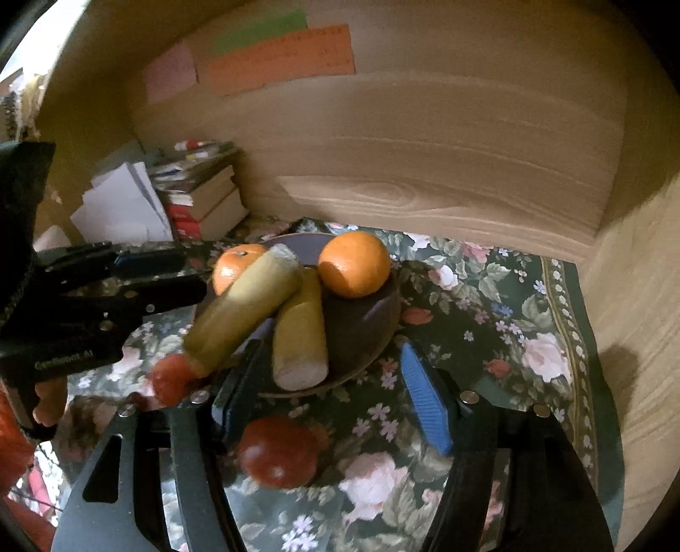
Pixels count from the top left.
the plate seen at 361,336–the red apple seen at 279,452 distance	4.5 inches
the spot at pixel 414,476–the floral cloth seen at 489,306 distance	7.0 inches
the spot at pixel 496,234–the spot at pixel 128,256 distance	14.3 inches
the spot at pixel 355,191–the spot at pixel 140,223 distance	12.8 inches
the spot at pixel 262,191–the spot at pixel 393,257 distance	8.7 inches
the floral cloth seen at 489,306 distance to camera	9.1 inches
the spot at pixel 355,191/the spot at pixel 414,476 closer to camera	the spot at pixel 414,476
